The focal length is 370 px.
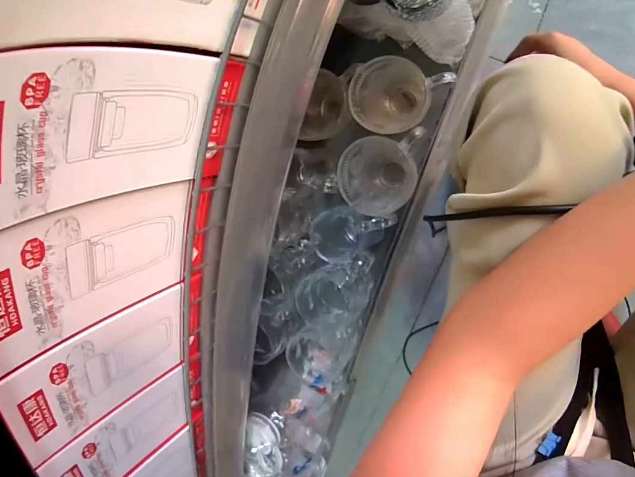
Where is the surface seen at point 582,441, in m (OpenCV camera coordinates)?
(0.259, 0.195, 0.257)

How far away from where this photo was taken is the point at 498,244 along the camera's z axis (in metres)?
0.211

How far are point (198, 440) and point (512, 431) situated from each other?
337 millimetres

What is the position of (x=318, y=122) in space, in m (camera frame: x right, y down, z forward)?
(-0.004, -0.201, 0.624)

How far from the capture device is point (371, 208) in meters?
0.561

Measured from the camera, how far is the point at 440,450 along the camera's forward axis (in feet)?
0.512

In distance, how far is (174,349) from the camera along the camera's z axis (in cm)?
29.4

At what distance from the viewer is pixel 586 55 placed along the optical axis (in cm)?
22.2

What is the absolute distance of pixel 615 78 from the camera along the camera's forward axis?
0.200 meters

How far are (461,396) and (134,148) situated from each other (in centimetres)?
22.7

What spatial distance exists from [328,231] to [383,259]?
0.113 m

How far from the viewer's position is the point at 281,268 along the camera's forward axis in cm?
63.6

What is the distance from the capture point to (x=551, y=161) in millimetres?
173

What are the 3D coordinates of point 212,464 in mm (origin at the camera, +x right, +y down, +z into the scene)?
(-148, 274, 396)

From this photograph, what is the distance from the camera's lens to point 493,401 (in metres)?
0.174
